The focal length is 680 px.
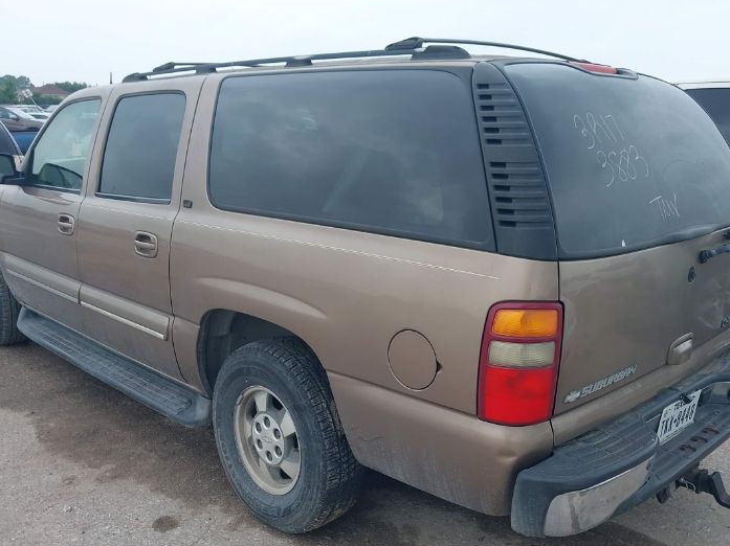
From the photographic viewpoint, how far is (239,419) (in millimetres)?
2913

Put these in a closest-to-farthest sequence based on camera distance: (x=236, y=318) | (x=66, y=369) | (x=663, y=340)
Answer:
(x=663, y=340) → (x=236, y=318) → (x=66, y=369)

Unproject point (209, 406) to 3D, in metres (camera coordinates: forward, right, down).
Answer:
(3.12, -0.71, 0.61)

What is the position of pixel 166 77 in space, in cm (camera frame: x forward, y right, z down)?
(344, -99, -97)

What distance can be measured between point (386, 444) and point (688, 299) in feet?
3.94

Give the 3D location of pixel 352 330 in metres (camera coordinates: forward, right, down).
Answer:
(2.29, -0.04, 0.19)

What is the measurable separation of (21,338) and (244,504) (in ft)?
9.50

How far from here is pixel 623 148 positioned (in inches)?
90.8

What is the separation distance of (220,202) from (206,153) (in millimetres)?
255

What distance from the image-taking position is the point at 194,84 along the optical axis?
3.16 metres

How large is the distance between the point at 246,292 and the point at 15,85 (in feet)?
185

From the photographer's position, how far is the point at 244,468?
291 centimetres

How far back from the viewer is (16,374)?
4.57 meters

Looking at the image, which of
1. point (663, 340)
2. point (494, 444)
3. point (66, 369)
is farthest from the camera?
point (66, 369)

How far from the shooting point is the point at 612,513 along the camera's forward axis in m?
2.08

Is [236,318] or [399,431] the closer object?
[399,431]

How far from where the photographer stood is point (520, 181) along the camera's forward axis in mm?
1979

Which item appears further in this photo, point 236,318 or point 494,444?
point 236,318

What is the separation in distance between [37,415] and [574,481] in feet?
10.5

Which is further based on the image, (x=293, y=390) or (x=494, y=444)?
(x=293, y=390)

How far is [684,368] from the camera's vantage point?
2.54 metres

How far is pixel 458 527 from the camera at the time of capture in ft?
9.31

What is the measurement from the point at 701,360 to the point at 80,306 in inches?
123
